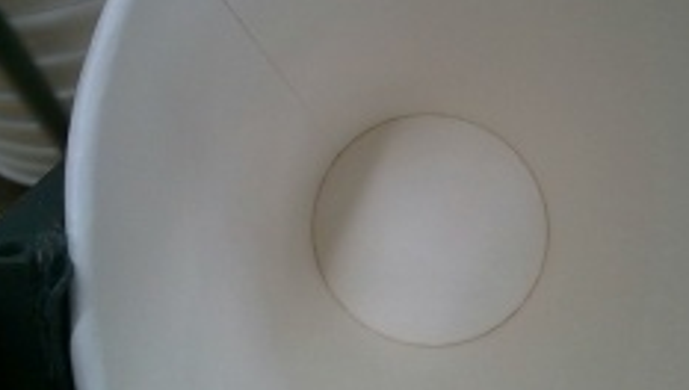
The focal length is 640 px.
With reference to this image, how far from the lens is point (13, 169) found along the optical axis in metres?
0.182

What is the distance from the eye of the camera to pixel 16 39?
0.382 ft

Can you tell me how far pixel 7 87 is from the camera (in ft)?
0.444

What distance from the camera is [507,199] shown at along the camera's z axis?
5.85 inches

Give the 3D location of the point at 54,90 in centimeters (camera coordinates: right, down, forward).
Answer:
(-6.1, -2.2, 13.4)

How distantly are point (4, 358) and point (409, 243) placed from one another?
4.09 inches

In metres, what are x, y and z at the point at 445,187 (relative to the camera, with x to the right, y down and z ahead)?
(0.024, -0.002, 0.156)

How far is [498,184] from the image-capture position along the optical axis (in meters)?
0.149

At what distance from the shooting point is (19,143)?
0.164m

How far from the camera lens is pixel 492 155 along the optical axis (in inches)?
5.86

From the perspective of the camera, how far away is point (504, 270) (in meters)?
0.150

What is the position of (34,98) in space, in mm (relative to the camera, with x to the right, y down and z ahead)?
(-63, -20, 129)

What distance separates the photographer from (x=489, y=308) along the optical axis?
0.150m
